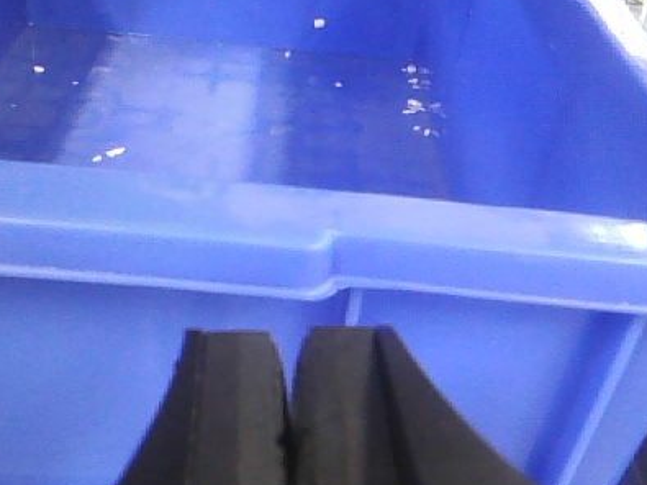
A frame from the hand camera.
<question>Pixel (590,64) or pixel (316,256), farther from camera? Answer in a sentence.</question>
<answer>I think pixel (590,64).</answer>
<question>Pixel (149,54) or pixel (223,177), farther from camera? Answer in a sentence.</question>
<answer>I think pixel (149,54).</answer>
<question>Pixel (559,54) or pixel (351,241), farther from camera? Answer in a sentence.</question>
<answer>I think pixel (559,54).</answer>
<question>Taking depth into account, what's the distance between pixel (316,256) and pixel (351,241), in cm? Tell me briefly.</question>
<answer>Best guess: 0.8 centimeters.</answer>
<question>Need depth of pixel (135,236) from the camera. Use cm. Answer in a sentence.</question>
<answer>The camera is 17.3 centimeters from pixel (135,236).</answer>
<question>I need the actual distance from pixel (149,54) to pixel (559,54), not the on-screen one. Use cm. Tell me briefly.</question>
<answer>Around 36.0 centimeters, point to point.</answer>
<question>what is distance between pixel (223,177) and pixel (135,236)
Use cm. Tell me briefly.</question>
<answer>Roughly 31.3 centimeters.</answer>
